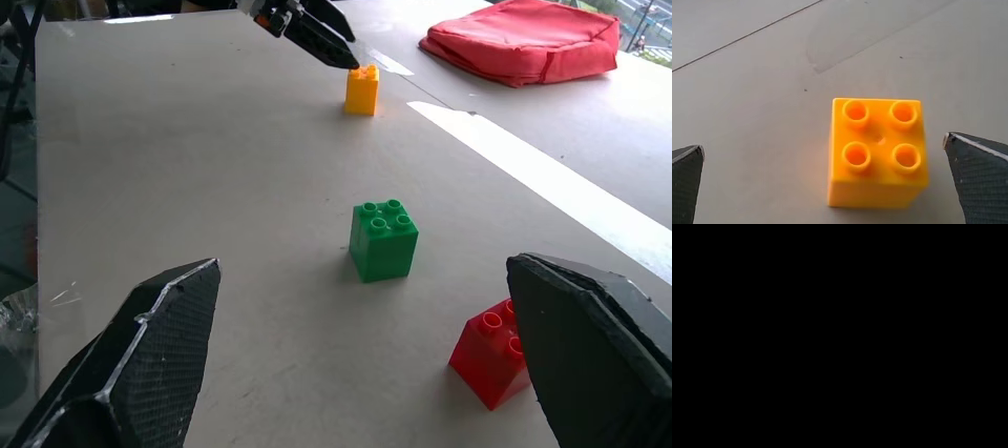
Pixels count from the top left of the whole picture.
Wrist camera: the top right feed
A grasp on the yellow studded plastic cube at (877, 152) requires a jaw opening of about 3cm.
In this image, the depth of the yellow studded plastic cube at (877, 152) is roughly 11cm.
